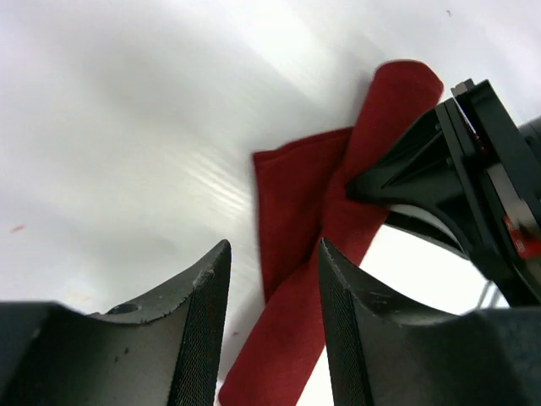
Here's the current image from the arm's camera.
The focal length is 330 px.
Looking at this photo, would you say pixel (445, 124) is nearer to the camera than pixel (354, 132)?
Yep.
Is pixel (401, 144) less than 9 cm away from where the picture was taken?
Nope.
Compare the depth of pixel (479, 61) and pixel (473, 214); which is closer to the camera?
Pixel (473, 214) sits closer.
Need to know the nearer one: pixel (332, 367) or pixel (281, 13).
Going with pixel (332, 367).
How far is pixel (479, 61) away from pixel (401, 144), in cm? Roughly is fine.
Somewhere around 19 cm.
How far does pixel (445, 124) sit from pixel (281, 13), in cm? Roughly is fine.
Somewhere around 13 cm.
